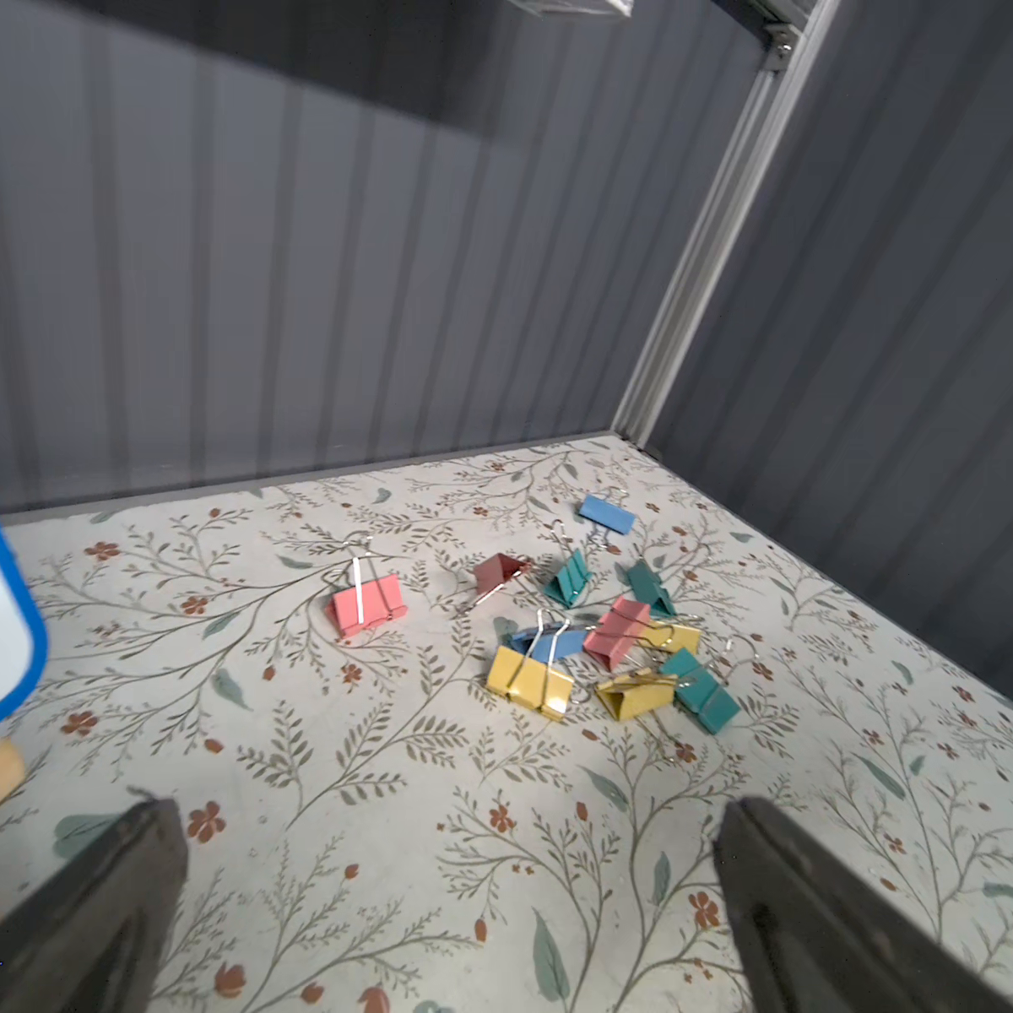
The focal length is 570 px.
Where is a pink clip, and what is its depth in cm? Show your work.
Position in the image: (620, 627)
Opposite edges: (597, 658), (640, 602)
Apparent span = sqrt((640 - 597)**2 + (658 - 602)**2) = 71 px
Actual span ~ 5.1 cm
Distance = focal length * actual span / apparent span = 570 * 5.1 / 71 = 40.9 cm
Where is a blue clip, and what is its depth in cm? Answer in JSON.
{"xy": [598, 511], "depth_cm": 55.2}
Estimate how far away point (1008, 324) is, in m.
0.515
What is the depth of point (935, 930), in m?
0.302
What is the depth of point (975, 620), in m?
0.564
